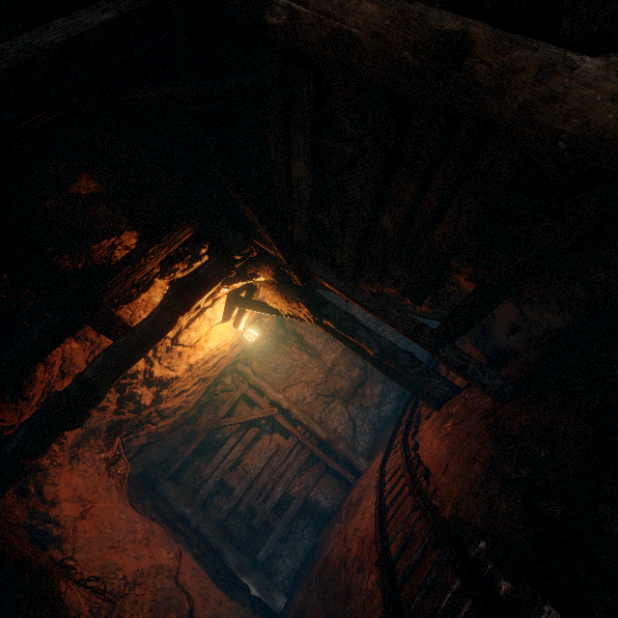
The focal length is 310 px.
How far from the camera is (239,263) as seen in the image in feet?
14.5

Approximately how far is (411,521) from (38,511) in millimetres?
4346

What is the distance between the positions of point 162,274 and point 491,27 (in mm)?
4208

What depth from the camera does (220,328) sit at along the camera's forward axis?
6.88 m

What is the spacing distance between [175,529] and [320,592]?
4.08m

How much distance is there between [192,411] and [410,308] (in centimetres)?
658

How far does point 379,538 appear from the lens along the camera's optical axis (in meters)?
3.64

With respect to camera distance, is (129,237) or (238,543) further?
(238,543)

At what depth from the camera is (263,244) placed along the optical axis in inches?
167

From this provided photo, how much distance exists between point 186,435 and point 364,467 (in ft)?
16.8

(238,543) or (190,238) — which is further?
(238,543)

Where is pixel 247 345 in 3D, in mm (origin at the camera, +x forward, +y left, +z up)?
(9094, 1805, -1066)

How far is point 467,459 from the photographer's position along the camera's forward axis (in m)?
2.98

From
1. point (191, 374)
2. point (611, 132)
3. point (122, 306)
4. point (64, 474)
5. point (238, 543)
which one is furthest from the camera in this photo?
point (238, 543)

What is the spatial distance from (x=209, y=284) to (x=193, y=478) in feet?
22.8

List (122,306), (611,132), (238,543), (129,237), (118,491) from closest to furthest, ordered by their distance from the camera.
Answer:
1. (611,132)
2. (129,237)
3. (122,306)
4. (118,491)
5. (238,543)

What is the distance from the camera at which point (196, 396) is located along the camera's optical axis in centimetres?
797

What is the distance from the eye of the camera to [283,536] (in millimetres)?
7629

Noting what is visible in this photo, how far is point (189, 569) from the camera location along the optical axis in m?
5.54

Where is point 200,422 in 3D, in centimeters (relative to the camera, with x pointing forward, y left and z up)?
(923, 325, -339)

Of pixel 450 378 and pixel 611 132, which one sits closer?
pixel 611 132

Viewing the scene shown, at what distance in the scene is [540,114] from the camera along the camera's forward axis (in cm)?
134

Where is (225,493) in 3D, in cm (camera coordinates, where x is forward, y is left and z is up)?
(827, 223, -495)
